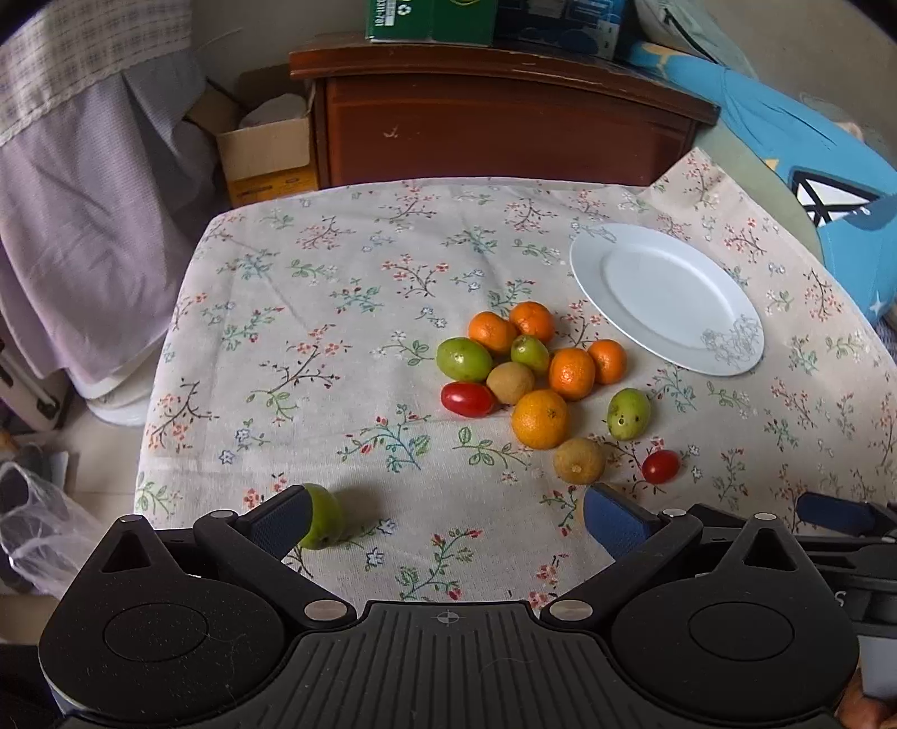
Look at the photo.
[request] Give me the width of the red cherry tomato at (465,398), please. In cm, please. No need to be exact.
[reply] About 2 cm
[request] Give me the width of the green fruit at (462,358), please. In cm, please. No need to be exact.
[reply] About 4 cm
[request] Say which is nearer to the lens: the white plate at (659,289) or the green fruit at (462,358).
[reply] The green fruit
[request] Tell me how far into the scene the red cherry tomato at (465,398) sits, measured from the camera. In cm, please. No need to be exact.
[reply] About 24 cm
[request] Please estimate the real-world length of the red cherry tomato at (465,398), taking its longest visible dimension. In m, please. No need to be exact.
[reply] About 0.03 m
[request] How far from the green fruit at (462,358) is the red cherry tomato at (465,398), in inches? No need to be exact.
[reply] About 1 in
